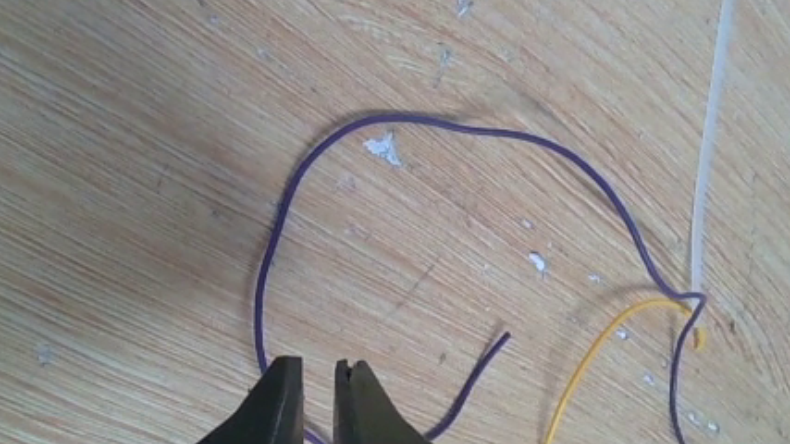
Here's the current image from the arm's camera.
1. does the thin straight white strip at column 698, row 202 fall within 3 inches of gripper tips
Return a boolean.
false
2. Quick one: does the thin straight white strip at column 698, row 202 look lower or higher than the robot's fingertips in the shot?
higher
